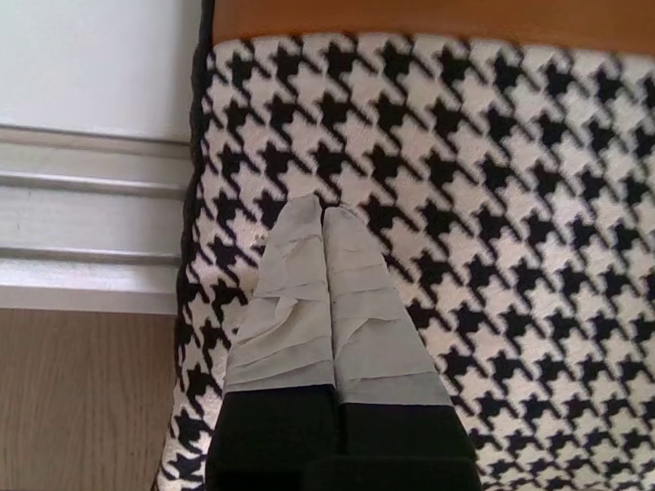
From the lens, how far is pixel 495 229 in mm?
225

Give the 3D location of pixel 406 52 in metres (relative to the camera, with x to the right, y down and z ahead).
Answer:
(0.031, -0.079, 0.212)

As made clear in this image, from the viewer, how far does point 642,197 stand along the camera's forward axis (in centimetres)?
24.1

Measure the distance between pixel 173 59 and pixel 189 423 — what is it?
19.5 cm

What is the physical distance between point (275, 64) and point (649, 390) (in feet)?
0.762

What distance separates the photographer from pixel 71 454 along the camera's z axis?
1.107ft

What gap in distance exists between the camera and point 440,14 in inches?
8.41

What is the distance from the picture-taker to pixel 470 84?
216 millimetres

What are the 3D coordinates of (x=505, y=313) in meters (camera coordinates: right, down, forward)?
(0.077, 0.030, 0.234)

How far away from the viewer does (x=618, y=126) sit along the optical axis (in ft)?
0.766

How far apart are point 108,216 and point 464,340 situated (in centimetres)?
20.1

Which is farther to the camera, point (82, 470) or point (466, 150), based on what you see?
point (82, 470)

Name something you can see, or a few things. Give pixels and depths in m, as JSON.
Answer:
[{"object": "cushion", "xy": [471, 263], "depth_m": 0.224}, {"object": "floor track", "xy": [15, 217], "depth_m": 0.268}]

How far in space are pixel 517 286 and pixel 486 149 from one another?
6.1 cm

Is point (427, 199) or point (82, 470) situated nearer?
point (427, 199)

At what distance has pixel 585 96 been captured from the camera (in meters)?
0.228

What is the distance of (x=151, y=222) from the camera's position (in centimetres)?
29.1
